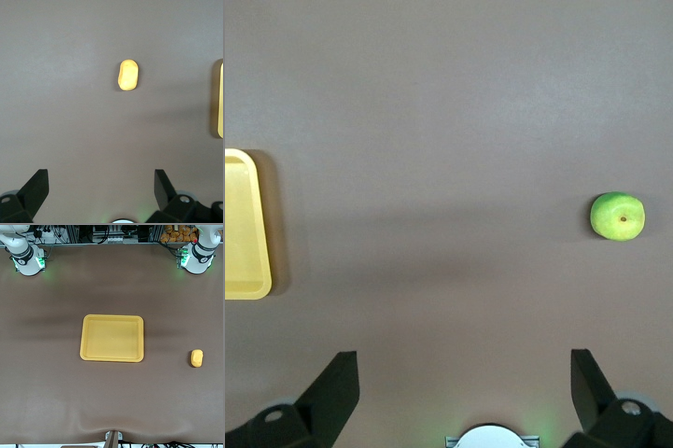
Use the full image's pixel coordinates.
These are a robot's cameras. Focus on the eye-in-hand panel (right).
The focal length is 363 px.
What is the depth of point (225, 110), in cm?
60.7
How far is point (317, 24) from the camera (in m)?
0.57
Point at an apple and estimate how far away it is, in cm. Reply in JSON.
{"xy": [617, 215], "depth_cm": 55.0}
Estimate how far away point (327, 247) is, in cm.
64.9
